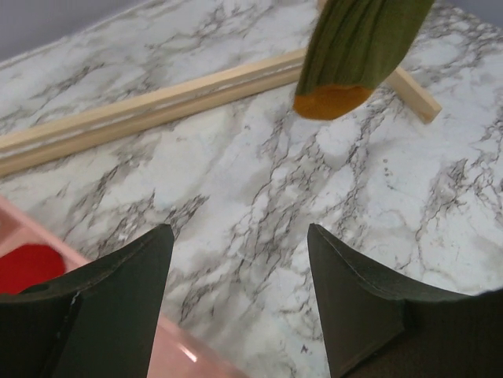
- sideways move needed to align with the red sock? [centimeters] Use a full sentence.
- The arm's lateral step to align the jaws with the red sock is 18.3 centimeters left.
- The pink basket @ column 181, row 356 right of the gripper?
- No
